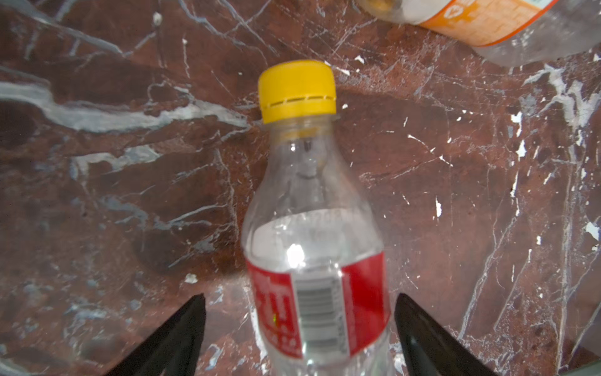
To bring the tool in line with the red label at <364, 293>, nudge it right.
Depth aside, aligning with the yellow-capped bottle at <312, 260> needs a move of 0 cm right and 4 cm up.
To point straight at the red label at <364, 293>, the robot's hand shifts in its camera picture up.
